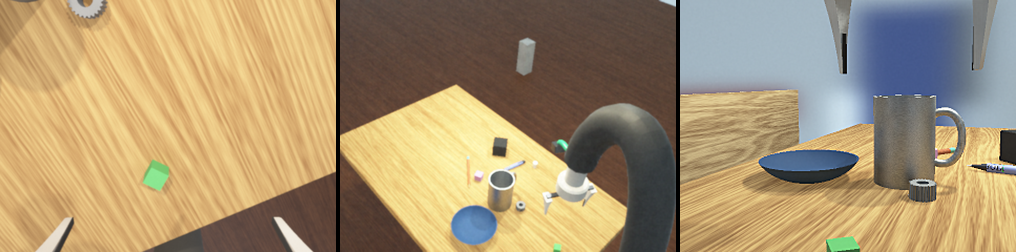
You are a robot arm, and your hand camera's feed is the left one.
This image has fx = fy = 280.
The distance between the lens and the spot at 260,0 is 0.243 m.
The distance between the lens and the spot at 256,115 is 0.275 m.
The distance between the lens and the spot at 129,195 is 0.305 m.
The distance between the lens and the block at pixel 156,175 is 0.275 m.
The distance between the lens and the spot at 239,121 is 0.277 m.
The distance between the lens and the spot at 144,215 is 0.312 m.
